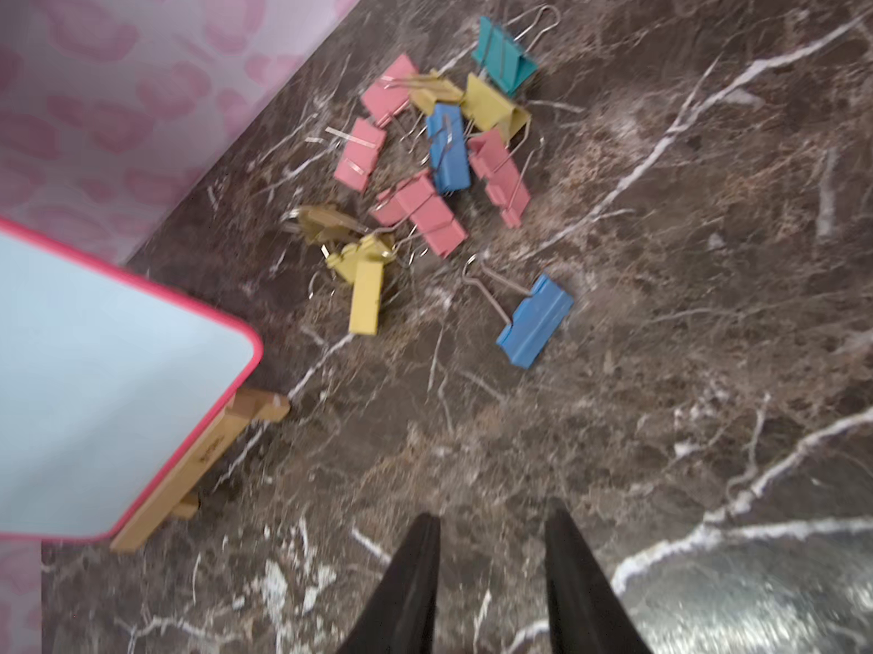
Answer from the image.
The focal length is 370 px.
**Question:** In this image, should the gripper shift left or right to widen the gap between itself and the pink binder clip at <384, 98>? Format: JSON
**Answer:** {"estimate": "right"}

**Question:** In the photo, does the blue binder clip at <547, 304> need to be moved right or left to come in line with the stationary gripper? Format: JSON
**Answer:** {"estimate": "left"}

**Question:** With the wrist camera held in place, toward which side should the wooden easel be moved to centre it horizontally in the image? Format: JSON
**Answer:** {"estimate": "right"}

**Question:** To drag the pink binder clip at <384, 98> across to the wooden easel, does it go up or down in the image? Format: JSON
**Answer:** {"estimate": "down"}

